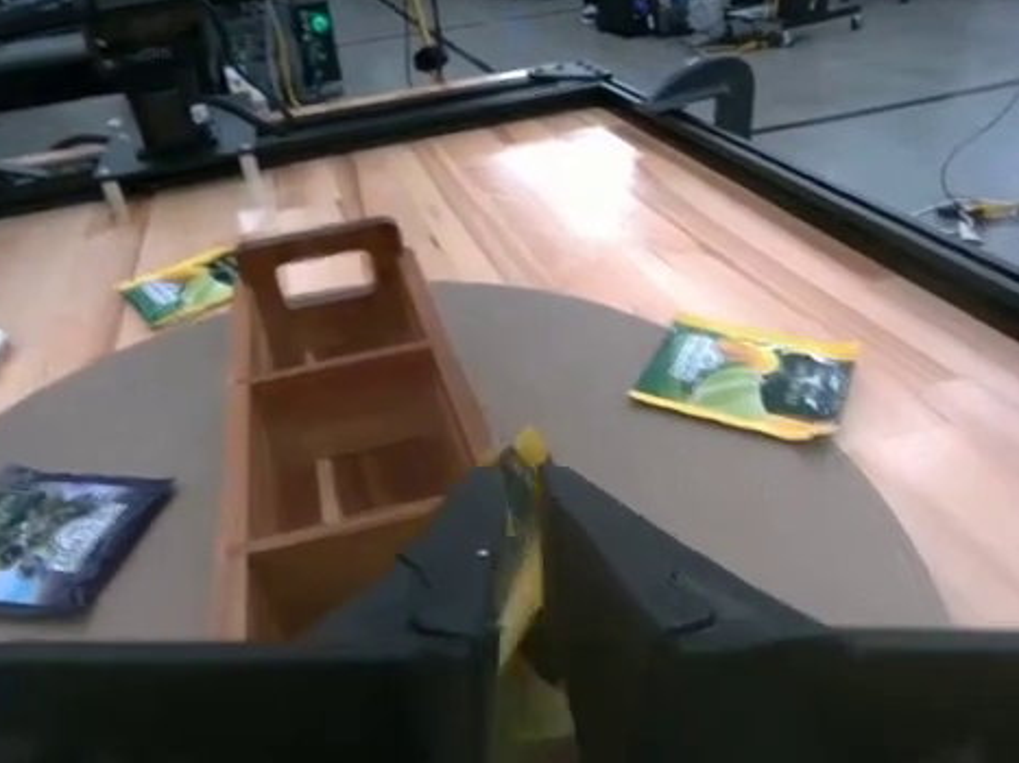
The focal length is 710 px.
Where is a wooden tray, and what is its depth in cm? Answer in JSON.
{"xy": [356, 421], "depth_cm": 25.9}
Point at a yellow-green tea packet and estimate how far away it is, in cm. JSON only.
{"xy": [190, 286], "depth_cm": 40.8}
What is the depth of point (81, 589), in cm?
22.9
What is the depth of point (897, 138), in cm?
270.4
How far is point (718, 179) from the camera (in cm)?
46.6
